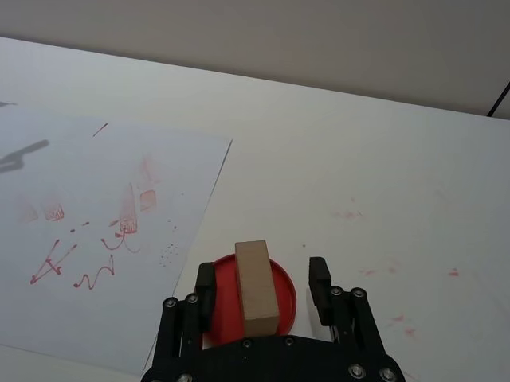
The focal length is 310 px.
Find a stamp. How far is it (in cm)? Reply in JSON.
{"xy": [256, 286], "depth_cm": 15.4}
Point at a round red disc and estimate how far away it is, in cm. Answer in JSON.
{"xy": [285, 299], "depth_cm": 18.9}
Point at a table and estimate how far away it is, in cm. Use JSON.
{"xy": [382, 183], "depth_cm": 27.7}
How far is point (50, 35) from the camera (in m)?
0.39
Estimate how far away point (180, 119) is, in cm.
31.1
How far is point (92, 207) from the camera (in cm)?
24.2
